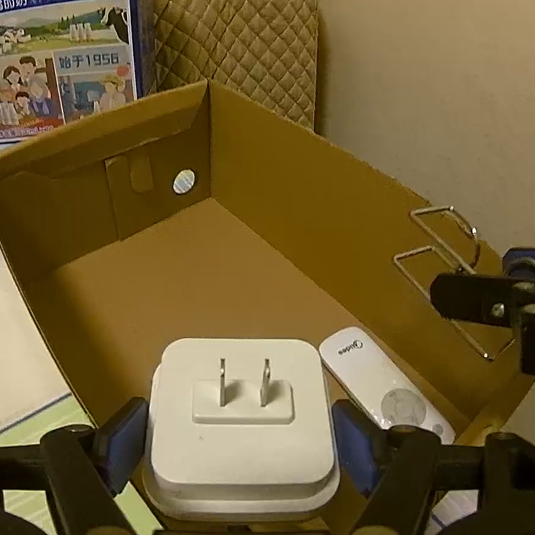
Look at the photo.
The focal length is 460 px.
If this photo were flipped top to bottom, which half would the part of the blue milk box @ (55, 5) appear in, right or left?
left

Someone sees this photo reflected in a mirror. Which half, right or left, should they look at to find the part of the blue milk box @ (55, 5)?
right

